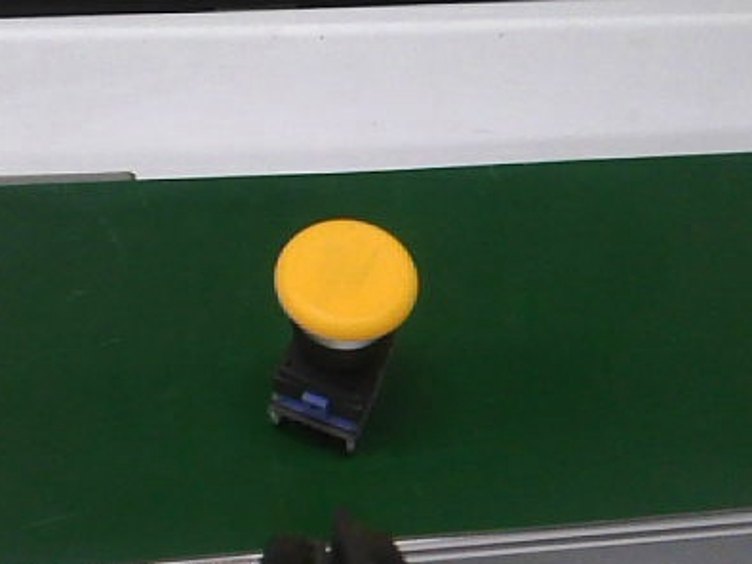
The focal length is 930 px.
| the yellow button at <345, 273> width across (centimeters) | 3.8 |
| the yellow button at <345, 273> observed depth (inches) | 9.8 |
